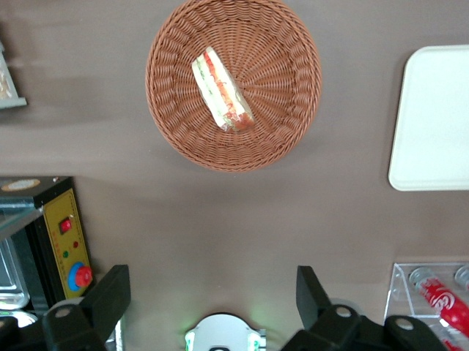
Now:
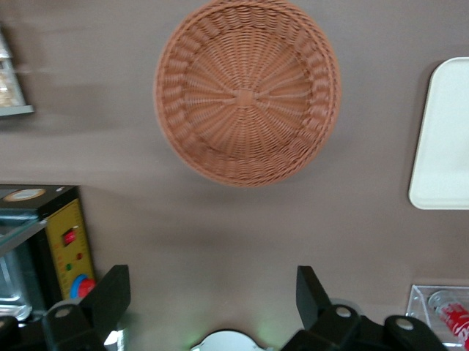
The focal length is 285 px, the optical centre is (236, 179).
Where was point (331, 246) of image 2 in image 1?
[318, 229]
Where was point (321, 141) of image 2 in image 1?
[304, 127]
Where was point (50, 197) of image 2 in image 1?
[45, 187]
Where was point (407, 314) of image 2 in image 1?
[390, 291]
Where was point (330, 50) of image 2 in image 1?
[311, 41]
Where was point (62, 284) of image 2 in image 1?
[60, 271]
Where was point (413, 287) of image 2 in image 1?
[395, 265]
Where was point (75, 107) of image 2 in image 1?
[68, 99]
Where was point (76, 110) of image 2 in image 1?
[69, 102]
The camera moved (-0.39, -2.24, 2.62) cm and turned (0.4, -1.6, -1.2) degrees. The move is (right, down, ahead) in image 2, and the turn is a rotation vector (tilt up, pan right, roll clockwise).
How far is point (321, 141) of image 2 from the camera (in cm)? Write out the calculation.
In image 1: (304, 127)
Lens distortion: small
Without the rotation = (304, 127) rotated by (-0.4, 1.6, 1.2) degrees = (313, 130)
Disparity in y = 130 - 141 = -11 px
Pixels from centre = 130 - 179 = -49 px
Depth = (focal length * move down - pixels from centre * move ahead) / disparity = (285 * (-2.24) - (-49) * 2.62) / (-11) = (-638.4 - (-128.38)) / (-11) = -510.02 / (-11) = 46.4 cm
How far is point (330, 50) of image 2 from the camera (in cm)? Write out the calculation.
In image 1: (311, 41)
Lens distortion: small
Without the rotation = (311, 41) rotated by (-0.4, 1.6, 1.2) degrees = (322, 44)
Disparity in x = 322 - 330 = -8 px, too small to triangulate
Depth by eye ≈ 41.2 cm
